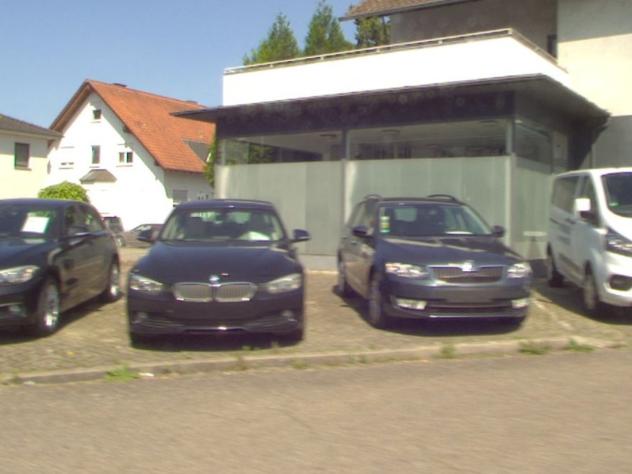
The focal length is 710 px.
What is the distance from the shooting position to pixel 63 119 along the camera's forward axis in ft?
156

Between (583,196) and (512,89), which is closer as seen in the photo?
(583,196)

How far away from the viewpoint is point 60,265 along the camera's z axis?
300 inches

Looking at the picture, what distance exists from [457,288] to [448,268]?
233 millimetres

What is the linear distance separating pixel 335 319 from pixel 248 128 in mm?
8911

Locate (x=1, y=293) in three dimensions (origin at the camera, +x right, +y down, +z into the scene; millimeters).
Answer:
(-2977, 510, 6817)

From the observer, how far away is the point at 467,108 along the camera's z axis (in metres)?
13.7

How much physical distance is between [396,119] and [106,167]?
116ft

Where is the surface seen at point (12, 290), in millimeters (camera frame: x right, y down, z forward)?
(-2902, 488, 6868)

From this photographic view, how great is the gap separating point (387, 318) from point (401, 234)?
2.22 m

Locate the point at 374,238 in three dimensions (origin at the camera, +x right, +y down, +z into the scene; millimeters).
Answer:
(722, 13, 8655)

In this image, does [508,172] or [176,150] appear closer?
[508,172]

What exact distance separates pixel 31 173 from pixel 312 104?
2626cm

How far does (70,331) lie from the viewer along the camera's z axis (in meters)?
7.77

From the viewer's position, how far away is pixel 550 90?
41.9 feet

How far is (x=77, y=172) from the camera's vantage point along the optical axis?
4779cm

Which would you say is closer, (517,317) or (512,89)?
(517,317)

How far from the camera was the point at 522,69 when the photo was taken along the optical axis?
45.2ft

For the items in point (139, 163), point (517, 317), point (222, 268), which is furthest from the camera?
point (139, 163)

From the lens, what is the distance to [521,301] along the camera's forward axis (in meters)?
7.50

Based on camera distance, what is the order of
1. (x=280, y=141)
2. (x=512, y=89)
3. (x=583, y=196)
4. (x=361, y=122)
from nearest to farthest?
(x=583, y=196) → (x=512, y=89) → (x=361, y=122) → (x=280, y=141)

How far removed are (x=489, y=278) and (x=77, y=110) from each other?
4501 centimetres

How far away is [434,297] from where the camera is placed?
727cm
